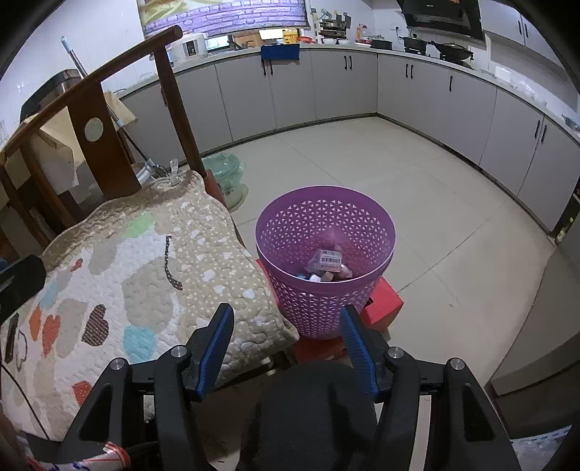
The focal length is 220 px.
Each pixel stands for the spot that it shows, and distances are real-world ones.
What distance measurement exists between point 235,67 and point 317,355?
1.718 meters

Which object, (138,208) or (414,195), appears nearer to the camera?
(138,208)

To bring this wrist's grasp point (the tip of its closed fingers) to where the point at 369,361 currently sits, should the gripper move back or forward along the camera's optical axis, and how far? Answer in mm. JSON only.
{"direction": "back", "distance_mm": 56}

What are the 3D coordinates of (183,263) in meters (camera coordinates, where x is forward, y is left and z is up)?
(0.288, 0.142, -0.019)

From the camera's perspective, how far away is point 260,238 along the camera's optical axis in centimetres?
35.1

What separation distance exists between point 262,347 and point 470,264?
3.056 ft

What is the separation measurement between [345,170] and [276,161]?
443 millimetres

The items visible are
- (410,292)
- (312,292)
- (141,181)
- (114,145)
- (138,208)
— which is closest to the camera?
(312,292)

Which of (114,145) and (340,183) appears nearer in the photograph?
(114,145)

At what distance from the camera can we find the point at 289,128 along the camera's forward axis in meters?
1.702

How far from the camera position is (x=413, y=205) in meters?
0.957

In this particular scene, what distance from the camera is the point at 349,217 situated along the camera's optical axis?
1.354 feet

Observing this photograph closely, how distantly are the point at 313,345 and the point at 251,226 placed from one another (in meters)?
0.640

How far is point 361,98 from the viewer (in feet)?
5.590

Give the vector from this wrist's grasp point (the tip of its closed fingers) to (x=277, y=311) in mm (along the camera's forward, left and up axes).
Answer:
(110, 10, -31)

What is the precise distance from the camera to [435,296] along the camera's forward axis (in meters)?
0.646

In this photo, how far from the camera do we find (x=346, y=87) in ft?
5.147

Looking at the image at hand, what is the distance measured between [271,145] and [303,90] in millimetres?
584

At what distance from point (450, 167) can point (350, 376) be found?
1.650 metres

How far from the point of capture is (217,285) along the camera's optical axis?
248 mm

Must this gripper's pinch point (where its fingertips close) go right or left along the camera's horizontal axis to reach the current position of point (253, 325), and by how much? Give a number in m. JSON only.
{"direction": "left", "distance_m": 0.035}

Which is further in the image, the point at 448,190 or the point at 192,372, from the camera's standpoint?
the point at 448,190

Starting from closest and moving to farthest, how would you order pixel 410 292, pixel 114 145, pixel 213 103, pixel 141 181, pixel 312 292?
pixel 312 292 < pixel 114 145 < pixel 410 292 < pixel 141 181 < pixel 213 103

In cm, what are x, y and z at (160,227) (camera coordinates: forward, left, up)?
(35.0, 22.2, 4.0)

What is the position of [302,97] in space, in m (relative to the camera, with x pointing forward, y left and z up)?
(1.526, -0.138, 1.258)

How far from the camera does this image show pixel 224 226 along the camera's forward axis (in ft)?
1.029

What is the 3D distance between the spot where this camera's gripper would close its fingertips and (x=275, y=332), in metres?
0.121
